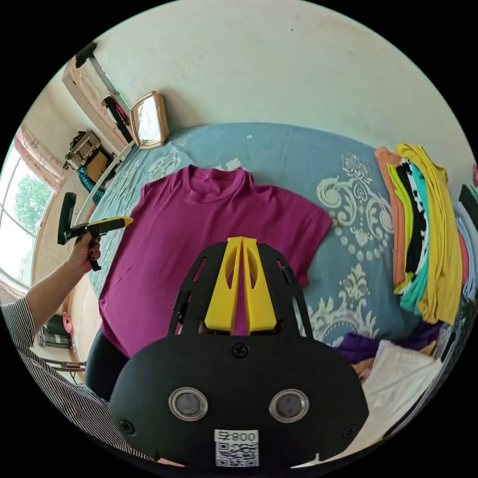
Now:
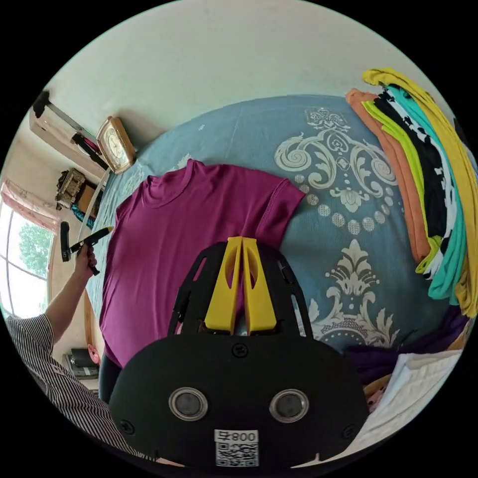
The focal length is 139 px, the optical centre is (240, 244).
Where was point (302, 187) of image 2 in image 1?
[332, 220]
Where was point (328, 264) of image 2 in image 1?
[341, 276]
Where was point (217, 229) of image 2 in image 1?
[267, 235]
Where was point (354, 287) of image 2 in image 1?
[355, 293]
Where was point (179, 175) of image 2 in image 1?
[228, 177]
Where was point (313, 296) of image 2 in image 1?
[331, 295]
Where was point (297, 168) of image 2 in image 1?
[331, 205]
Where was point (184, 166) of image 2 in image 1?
[233, 170]
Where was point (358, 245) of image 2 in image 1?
[360, 268]
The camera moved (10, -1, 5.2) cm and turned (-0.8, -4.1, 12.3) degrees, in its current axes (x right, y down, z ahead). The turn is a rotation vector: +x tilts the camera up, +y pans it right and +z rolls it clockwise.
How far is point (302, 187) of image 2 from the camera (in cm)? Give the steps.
Match in image 1: (332, 220)
Lens distortion: too large to triangulate
Estimated depth ≈ 17.7 cm
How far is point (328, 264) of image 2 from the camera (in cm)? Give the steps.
Match in image 1: (341, 276)
Lens distortion: too large to triangulate
Estimated depth ≈ 14.0 cm
